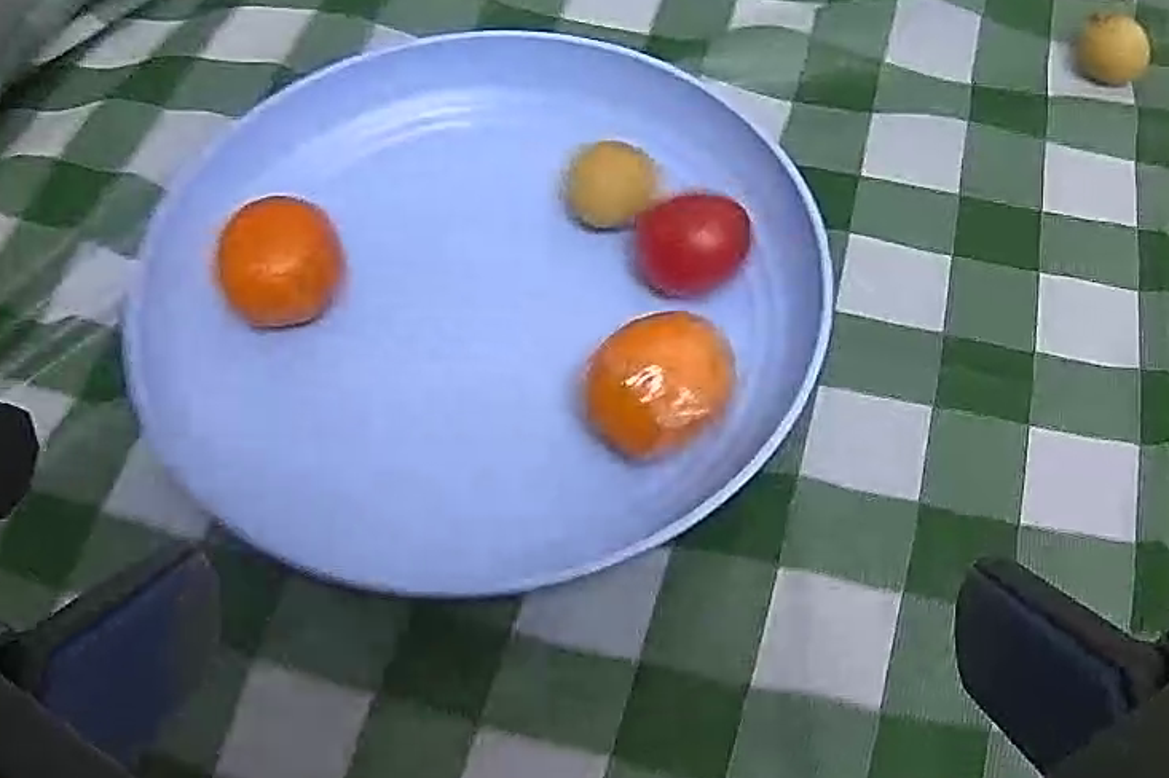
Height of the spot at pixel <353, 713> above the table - 0 centimeters
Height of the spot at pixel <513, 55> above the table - 2 centimeters
